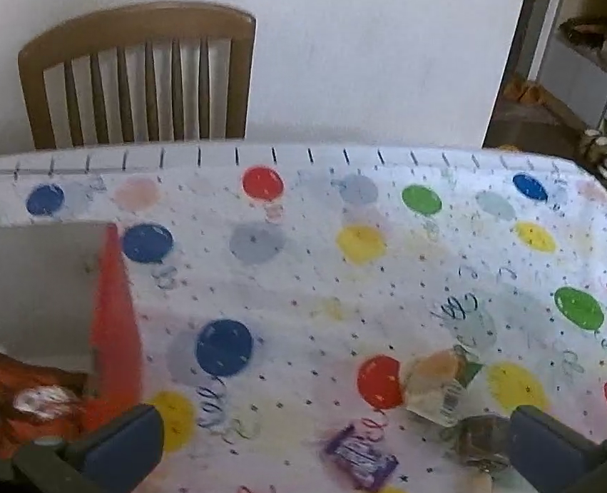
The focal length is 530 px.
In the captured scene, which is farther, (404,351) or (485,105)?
(485,105)

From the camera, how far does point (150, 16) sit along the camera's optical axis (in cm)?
87.6

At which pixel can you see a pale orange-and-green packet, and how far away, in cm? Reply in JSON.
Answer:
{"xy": [439, 382], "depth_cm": 30.2}

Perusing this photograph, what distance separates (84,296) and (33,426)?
90 millimetres

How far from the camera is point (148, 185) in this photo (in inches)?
19.07

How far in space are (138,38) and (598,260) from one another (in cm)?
82.8

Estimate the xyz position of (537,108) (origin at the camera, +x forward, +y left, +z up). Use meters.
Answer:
(2.707, -1.290, 0.795)

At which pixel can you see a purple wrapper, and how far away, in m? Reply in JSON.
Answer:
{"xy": [359, 459], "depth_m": 0.286}

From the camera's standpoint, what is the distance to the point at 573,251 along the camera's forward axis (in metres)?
0.469

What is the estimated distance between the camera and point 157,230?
43.6cm

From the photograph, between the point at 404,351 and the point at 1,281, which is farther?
the point at 404,351

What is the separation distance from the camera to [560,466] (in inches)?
3.73

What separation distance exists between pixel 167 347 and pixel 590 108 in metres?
2.712

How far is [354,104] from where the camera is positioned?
48.93 inches

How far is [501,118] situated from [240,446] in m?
2.600

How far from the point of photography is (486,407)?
0.325 metres

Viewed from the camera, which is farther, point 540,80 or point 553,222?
point 540,80

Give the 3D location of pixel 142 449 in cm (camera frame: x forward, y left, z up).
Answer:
(12.2, 4.1, -5.0)

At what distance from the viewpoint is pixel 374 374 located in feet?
1.124
